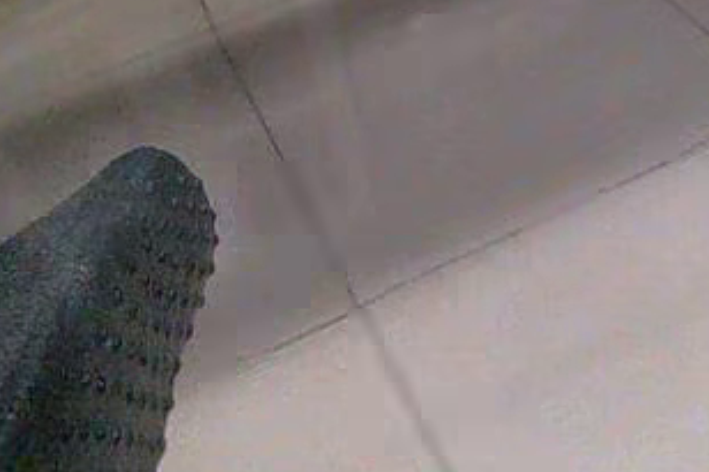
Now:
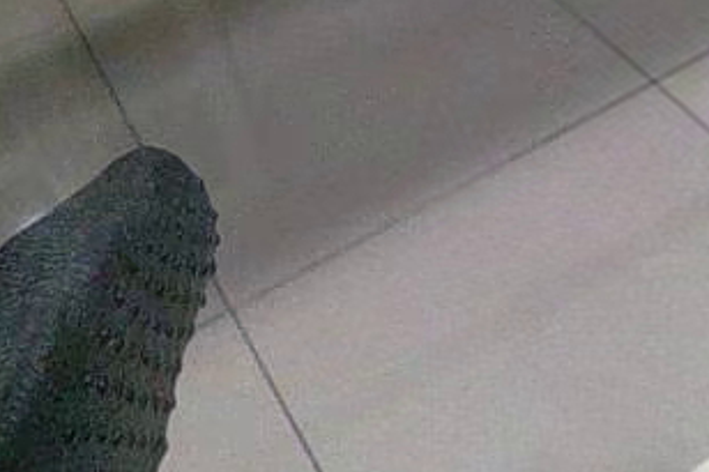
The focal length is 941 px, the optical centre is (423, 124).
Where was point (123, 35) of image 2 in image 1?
[258, 45]
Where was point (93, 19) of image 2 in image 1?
[228, 33]
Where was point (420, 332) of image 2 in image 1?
[542, 341]
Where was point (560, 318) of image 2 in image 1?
[687, 335]
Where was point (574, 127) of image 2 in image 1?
[704, 146]
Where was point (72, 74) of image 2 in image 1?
[209, 81]
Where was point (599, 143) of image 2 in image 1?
out of view
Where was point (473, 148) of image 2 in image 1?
[599, 163]
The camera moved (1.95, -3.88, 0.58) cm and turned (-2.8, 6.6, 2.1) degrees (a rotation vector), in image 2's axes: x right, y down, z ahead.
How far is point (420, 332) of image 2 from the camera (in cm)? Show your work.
Same point in image 1: (542, 341)
Lens distortion: small
Without the rotation = (542, 341) rotated by (2.8, -6.6, -2.1) degrees = (439, 289)
Shift in y = 289 - 332 = -43 px
Pixels from centre = 289 - 124 = 165 px
Depth = (focal length * move down - pixels from centre * move ahead) / shift = (941 * (-3.88) - 165 * 0.58) / (-43) = (-3651.08 - 95.7) / (-43) = -3746.78 / (-43) = 87.1 cm
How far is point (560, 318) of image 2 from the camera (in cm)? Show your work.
Same point in image 1: (687, 335)
Lens distortion: small
Without the rotation = (687, 335) rotated by (2.8, -6.6, -2.1) degrees = (578, 275)
Shift in y = 275 - 318 = -43 px
Pixels from centre = 275 - 124 = 151 px
Depth = (focal length * move down - pixels from centre * move ahead) / shift = (941 * (-3.88) - 151 * 0.58) / (-43) = (-3651.08 - 87.58) / (-43) = -3738.66 / (-43) = 86.9 cm
